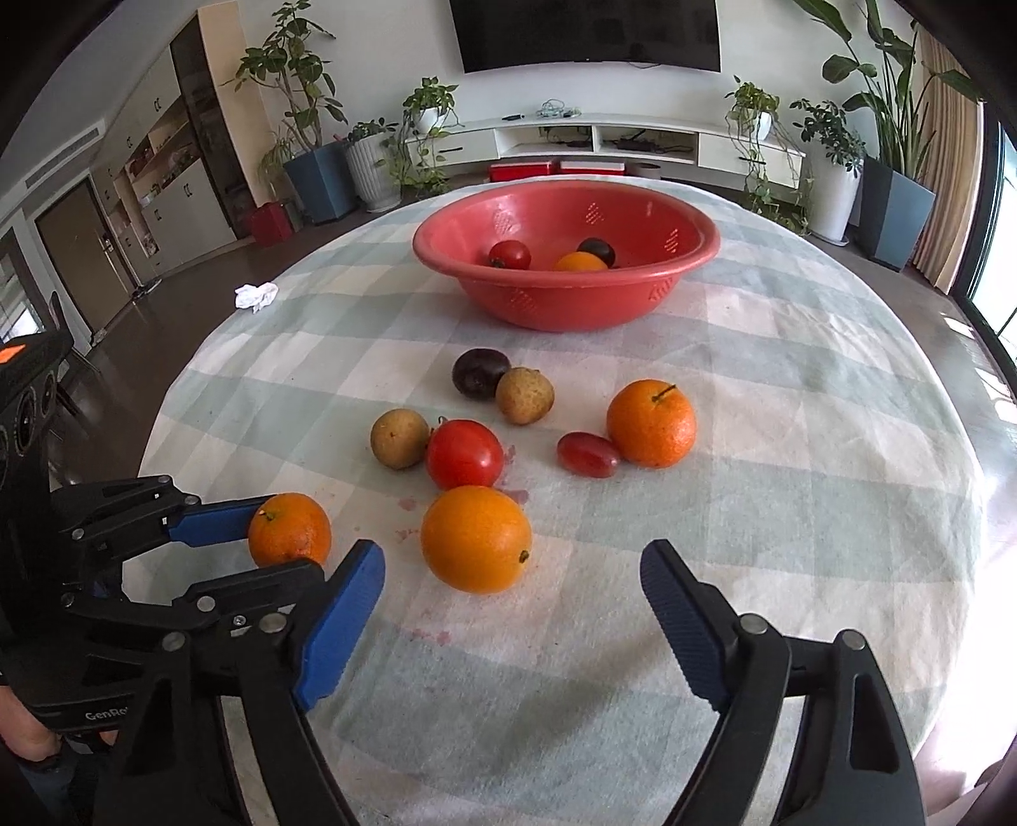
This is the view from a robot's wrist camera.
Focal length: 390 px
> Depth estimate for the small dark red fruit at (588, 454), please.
The depth is 158 millimeters.
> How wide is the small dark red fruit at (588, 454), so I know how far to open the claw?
Roughly 17 millimeters.
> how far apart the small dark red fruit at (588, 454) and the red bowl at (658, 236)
Approximately 198 millimeters.
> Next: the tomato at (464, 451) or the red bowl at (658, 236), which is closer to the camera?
I'd say the tomato.
